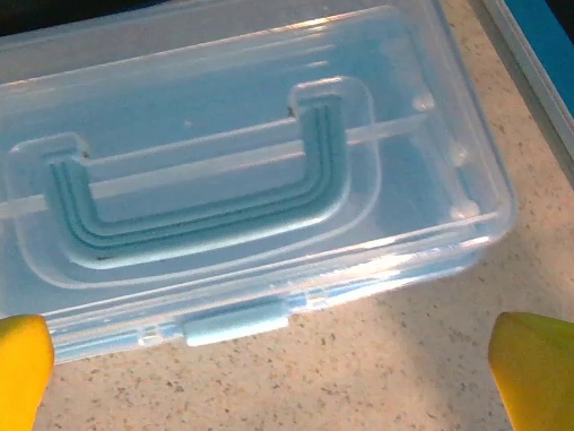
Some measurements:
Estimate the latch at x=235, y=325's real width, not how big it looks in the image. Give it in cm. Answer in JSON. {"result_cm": 1.3}
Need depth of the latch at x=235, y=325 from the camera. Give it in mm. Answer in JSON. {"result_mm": 204}
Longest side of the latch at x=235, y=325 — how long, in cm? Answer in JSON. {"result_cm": 4.9}
